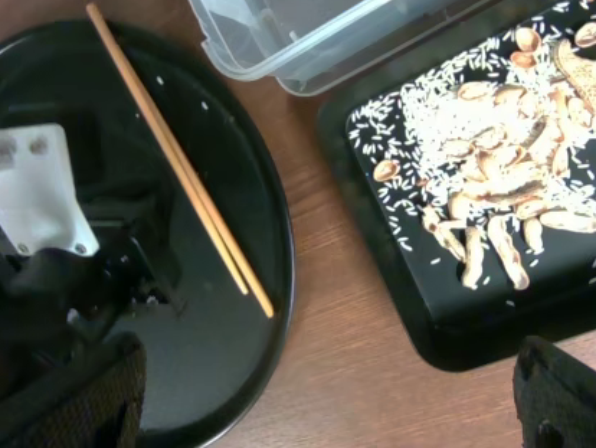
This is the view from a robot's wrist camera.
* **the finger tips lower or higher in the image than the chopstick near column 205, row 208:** Lower.
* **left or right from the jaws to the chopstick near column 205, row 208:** Left.
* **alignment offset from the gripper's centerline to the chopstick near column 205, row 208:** Left 0.093 m and down 0.088 m.
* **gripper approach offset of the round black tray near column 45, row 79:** 0.317 m.
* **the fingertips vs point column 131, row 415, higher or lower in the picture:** Higher.
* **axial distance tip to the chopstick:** 0.239 m.
